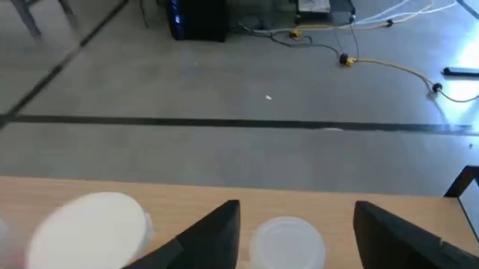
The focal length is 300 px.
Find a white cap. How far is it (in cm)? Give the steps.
Pixel: (90, 234)
Edges: (33, 232), (151, 232)
Size in pixels = 151 - 33 = 118 px
Actual size ≈ 4.6 cm
Depth = focal length · actual size / size in pixels = 300 · 4.6 / 118 = 11.7 cm
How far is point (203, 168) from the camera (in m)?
1.556
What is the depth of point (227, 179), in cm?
150.5
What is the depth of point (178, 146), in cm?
167.5
